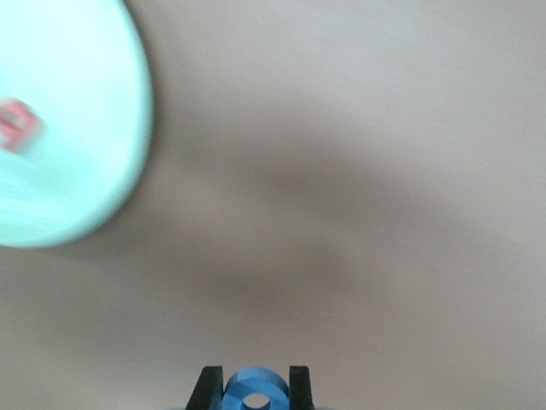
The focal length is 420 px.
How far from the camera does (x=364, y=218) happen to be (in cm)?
27.2

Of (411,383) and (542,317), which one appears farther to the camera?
(411,383)

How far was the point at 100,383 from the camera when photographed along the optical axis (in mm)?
335

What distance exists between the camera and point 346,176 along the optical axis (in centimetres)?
26.7

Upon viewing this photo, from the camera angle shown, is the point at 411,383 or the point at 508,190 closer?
the point at 508,190

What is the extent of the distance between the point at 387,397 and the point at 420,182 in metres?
0.166

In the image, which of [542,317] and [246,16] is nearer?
[246,16]

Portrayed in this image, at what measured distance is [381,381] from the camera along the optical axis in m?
0.305

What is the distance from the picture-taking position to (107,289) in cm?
30.9

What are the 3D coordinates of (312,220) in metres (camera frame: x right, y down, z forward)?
(0.026, 0.010, 0.277)

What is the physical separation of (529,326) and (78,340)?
0.332m

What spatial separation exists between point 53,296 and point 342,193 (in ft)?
0.749

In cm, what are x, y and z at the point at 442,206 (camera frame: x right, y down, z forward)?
(10.7, 0.1, 26.4)

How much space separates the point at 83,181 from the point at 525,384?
0.340 metres

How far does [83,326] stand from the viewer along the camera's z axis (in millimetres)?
321

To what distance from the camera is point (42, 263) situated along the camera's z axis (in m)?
0.310

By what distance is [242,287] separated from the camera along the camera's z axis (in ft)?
0.972

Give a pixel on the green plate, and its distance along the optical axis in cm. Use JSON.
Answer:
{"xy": [92, 128], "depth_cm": 27.0}
